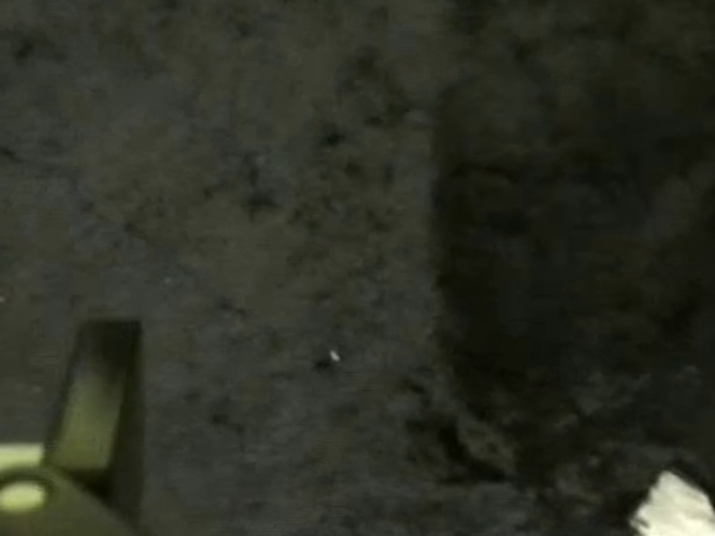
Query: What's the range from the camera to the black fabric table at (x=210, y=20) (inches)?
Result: 12.0
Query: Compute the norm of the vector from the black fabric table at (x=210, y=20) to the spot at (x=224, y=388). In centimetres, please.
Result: 9.3
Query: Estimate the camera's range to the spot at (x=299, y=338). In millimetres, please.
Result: 323
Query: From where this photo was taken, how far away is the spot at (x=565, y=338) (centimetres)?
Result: 30.8
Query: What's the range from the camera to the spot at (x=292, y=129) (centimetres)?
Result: 30.8
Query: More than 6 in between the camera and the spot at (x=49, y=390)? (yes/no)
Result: Yes.
